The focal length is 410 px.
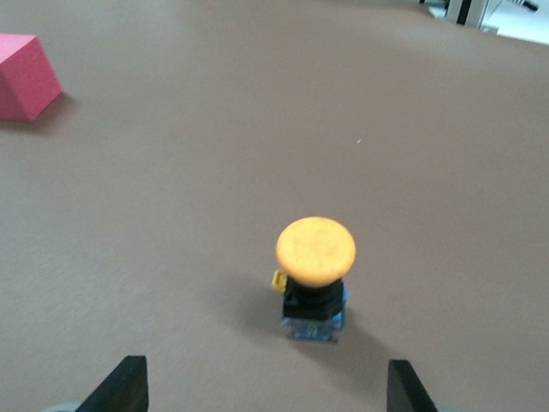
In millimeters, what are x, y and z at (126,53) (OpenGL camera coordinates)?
(-179, 185, -513)

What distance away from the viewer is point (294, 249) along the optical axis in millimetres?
195

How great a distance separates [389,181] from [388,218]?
0.137ft

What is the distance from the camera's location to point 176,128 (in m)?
0.40

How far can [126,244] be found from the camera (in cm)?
29.8

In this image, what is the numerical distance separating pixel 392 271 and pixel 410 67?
288mm

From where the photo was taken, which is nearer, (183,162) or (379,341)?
(379,341)

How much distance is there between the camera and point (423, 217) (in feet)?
0.99

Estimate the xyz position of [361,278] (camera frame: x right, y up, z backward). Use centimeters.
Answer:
(5.8, -4.8, -26.6)

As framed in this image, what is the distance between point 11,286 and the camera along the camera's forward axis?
27.7 centimetres

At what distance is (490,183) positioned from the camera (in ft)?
1.07

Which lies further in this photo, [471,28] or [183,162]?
[471,28]

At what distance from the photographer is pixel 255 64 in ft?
1.58

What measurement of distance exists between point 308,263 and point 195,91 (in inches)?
12.29

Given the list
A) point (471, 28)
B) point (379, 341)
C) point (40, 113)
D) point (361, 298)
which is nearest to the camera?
point (379, 341)

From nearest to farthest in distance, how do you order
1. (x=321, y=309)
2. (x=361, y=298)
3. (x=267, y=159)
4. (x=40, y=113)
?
1. (x=321, y=309)
2. (x=361, y=298)
3. (x=267, y=159)
4. (x=40, y=113)

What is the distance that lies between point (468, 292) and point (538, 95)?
0.909 feet

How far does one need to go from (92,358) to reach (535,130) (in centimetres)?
40.9

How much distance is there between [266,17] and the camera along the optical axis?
57.5cm

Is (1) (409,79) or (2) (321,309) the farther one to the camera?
(1) (409,79)

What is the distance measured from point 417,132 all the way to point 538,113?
129 mm

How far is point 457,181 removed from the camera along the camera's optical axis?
328 millimetres

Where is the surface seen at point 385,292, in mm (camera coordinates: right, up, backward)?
(72, -56, -258)
